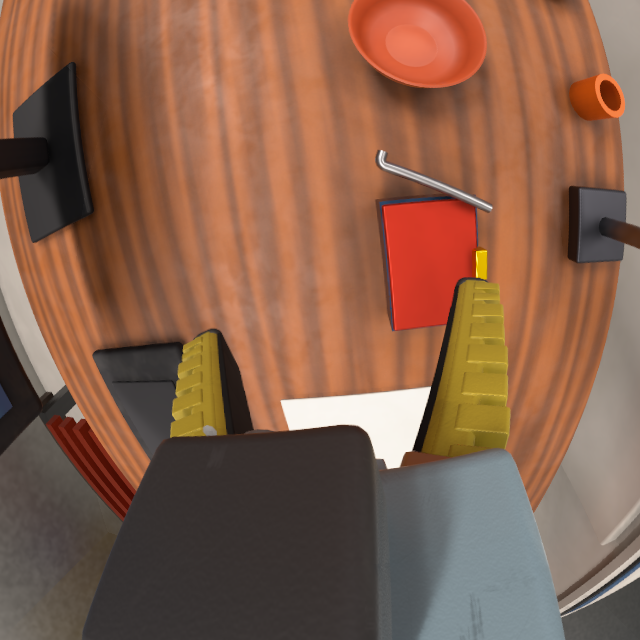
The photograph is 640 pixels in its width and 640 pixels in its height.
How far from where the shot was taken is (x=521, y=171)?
0.292 meters

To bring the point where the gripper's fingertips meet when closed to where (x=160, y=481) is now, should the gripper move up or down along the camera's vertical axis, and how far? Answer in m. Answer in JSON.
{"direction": "down", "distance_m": 0.016}

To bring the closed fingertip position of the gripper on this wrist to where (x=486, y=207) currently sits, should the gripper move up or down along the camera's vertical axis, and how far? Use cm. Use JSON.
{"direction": "up", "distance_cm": 10.9}

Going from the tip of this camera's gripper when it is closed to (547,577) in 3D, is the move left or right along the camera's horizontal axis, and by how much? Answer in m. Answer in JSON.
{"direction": "right", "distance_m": 0.023}

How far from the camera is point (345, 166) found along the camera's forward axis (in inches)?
12.47

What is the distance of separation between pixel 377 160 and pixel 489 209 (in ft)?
0.372

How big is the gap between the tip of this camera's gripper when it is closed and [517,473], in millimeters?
106

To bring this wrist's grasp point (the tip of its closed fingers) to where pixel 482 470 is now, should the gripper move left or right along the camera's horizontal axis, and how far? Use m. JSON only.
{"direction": "right", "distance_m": 0.019}

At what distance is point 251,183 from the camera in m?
0.333

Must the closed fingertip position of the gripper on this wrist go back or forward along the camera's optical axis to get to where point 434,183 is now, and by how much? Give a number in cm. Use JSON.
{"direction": "forward", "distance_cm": 10.5}

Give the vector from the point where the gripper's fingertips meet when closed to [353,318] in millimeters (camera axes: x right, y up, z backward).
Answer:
(34, 6, -250)

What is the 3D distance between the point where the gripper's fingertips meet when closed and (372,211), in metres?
0.236

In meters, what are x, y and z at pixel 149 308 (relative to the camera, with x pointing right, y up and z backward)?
(-0.250, 0.017, -0.414)

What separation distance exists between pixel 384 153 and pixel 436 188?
56 mm

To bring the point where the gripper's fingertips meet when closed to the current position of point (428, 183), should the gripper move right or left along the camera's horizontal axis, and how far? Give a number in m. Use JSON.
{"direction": "right", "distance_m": 0.087}

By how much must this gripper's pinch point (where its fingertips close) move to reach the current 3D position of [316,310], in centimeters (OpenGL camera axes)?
(-1.3, 1.6, -25.0)

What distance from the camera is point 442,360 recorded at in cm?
8.8

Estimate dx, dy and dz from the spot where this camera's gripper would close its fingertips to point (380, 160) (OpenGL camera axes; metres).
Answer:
(0.044, 0.142, -0.102)

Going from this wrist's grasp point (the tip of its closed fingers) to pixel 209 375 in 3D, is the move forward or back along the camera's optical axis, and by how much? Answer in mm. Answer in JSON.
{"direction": "back", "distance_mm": 32}
